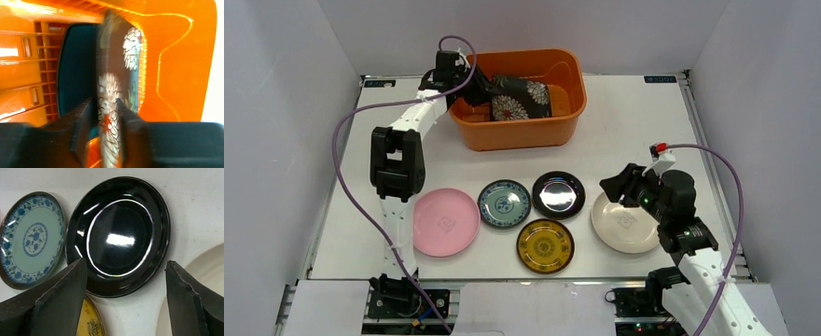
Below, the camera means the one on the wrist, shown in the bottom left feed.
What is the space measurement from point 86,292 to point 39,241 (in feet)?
0.397

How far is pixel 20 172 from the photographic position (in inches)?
18.78

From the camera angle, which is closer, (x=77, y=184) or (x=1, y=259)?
(x=77, y=184)

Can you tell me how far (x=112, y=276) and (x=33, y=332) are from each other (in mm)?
235

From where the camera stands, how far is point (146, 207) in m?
0.304

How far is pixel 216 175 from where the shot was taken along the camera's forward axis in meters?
0.270

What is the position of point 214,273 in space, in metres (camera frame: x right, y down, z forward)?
(0.102, 0.021, 0.251)

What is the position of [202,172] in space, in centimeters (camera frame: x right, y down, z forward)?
(10.2, -9.0, 28.0)

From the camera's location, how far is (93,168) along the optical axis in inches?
14.82

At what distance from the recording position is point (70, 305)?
0.393 ft

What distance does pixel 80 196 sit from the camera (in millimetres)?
381

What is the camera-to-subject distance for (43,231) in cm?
40.5

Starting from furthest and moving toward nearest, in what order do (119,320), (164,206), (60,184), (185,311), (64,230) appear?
(60,184), (64,230), (119,320), (164,206), (185,311)

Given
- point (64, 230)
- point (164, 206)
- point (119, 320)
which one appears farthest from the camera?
point (64, 230)

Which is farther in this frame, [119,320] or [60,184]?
[60,184]

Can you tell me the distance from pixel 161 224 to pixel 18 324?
232 millimetres

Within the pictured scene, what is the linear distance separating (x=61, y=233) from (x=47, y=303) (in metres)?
0.295

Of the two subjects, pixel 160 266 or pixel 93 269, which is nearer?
pixel 160 266

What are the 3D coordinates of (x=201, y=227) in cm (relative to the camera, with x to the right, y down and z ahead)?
(9.6, -2.6, 27.1)

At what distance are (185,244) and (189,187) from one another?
0.067m

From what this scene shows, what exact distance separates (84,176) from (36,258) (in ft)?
0.468

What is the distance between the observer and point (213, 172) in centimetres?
27.3

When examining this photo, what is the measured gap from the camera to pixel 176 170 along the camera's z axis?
0.983 ft
